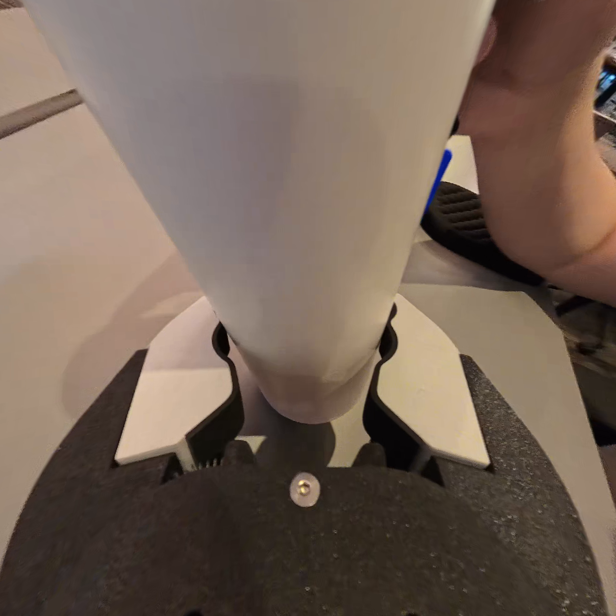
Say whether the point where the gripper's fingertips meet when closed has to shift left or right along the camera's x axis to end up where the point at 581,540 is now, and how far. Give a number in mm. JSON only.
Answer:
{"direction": "right", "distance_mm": 51}

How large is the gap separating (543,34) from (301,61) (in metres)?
0.162

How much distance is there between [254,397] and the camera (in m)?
0.172

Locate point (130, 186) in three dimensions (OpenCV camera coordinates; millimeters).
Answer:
(-160, -109, 232)

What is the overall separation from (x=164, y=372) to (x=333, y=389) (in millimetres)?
62

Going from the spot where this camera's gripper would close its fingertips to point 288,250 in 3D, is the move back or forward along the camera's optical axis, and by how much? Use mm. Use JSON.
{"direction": "back", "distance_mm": 92}

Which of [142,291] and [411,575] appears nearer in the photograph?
[411,575]

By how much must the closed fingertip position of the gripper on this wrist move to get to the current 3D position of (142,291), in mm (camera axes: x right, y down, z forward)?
(-119, -4, 43)

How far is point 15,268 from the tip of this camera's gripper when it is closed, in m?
0.196

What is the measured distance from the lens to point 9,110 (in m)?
0.238

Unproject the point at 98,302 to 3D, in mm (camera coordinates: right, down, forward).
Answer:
(-142, -4, 175)

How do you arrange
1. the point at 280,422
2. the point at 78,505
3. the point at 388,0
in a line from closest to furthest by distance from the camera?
the point at 388,0
the point at 78,505
the point at 280,422

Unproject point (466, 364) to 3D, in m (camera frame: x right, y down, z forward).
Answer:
(0.051, 0.018, 0.084)

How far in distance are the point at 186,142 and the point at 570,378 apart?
37.6 cm

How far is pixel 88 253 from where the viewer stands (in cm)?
19.1

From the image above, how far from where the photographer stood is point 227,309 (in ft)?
0.245

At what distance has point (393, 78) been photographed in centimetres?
3.4

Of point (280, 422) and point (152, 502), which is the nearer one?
point (152, 502)

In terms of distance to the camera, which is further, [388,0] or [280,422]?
[280,422]

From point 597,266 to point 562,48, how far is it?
249 mm

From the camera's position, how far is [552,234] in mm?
254

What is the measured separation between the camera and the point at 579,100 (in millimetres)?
156

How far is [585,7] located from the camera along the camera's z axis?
106mm

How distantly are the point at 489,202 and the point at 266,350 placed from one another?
0.284 meters

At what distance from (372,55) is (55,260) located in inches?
9.38

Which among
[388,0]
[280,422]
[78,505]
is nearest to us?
[388,0]

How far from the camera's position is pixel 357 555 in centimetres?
4.2
